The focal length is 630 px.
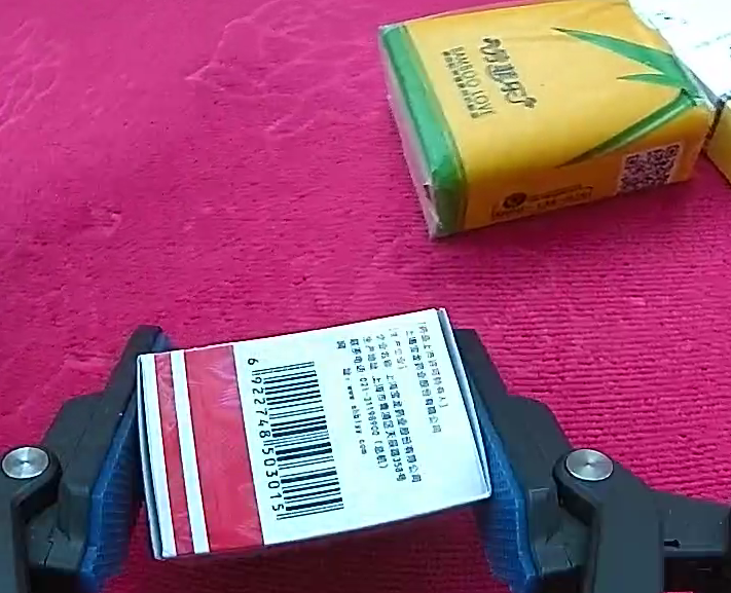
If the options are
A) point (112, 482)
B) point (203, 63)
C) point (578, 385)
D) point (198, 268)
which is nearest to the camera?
point (112, 482)

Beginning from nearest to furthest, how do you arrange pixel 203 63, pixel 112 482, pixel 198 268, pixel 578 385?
pixel 112 482 → pixel 578 385 → pixel 198 268 → pixel 203 63

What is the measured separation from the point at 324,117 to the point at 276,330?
6.7 centimetres

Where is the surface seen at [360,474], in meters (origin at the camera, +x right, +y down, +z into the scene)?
(0.000, 0.025, 0.087)

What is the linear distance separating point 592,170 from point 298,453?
9.5 centimetres

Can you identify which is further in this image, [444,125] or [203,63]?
[203,63]

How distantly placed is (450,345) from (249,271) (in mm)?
67

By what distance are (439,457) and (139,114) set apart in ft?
0.472

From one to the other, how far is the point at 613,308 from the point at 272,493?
3.55 inches

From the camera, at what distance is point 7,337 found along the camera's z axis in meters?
0.143

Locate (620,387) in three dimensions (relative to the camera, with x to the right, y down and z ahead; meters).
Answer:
(0.055, 0.021, 0.129)

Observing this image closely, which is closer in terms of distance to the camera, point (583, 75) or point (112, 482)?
point (112, 482)

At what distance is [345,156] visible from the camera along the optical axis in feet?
0.546

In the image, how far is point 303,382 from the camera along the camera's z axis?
0.305 feet

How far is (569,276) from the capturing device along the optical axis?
14.3 cm

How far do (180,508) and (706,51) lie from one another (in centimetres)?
16.5

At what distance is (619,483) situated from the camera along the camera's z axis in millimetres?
78

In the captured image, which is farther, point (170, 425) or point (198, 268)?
point (198, 268)

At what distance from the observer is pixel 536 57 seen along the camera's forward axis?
0.140 m

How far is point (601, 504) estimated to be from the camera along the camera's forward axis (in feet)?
0.242

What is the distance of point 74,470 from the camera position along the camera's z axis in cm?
7.5

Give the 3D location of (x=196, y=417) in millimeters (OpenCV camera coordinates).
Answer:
(-24, 18, 89)

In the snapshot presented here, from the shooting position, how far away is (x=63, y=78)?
193 mm
